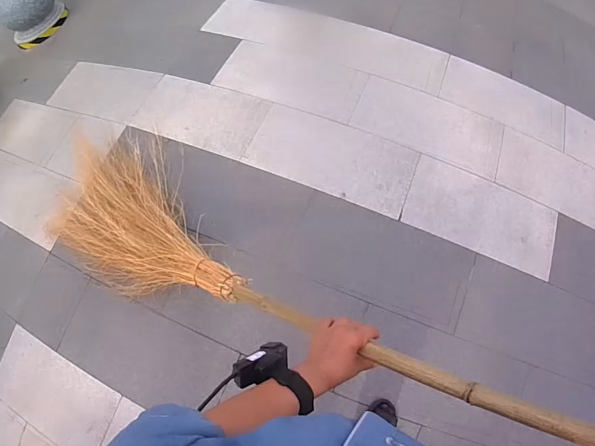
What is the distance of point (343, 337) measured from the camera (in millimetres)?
508

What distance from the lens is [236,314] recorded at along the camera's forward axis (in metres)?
1.264

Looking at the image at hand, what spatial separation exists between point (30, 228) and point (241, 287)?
1.191 m

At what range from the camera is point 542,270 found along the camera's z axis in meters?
1.370

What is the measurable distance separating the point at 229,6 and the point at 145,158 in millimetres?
1063

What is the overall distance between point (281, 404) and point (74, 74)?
2.147 m

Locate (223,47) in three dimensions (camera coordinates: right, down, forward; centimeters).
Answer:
(-35.0, -84.2, 183.9)

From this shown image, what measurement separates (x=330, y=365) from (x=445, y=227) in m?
1.075

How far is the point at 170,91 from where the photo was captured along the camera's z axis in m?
1.685

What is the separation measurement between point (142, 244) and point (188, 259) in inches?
7.45

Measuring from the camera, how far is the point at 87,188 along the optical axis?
1389 mm

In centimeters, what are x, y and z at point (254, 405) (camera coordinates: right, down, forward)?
(-4.7, 19.9, 41.9)

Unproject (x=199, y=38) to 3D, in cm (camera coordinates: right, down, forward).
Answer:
(-47.9, -91.7, 186.6)

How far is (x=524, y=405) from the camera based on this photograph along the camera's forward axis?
34.1 cm

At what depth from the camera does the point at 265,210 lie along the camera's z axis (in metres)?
1.445

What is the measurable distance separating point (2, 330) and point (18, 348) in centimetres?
12.6

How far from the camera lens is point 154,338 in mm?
1279

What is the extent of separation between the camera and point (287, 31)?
1848mm
